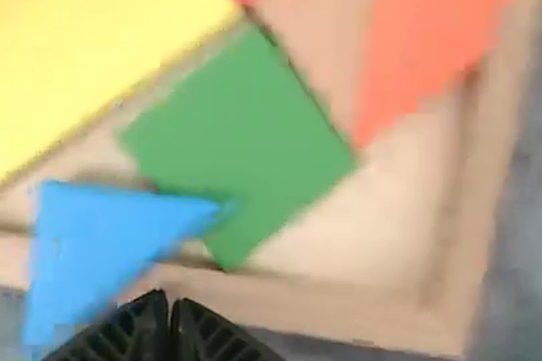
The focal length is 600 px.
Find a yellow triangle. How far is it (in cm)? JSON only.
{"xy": [76, 23], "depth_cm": 12.1}
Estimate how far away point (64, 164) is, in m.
0.130
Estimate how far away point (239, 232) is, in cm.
13.0
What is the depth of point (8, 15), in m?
0.121
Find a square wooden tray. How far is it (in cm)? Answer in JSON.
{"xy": [310, 305], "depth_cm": 13.3}
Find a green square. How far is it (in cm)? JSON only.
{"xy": [243, 136], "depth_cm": 12.7}
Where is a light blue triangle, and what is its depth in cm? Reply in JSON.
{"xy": [90, 259], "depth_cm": 12.3}
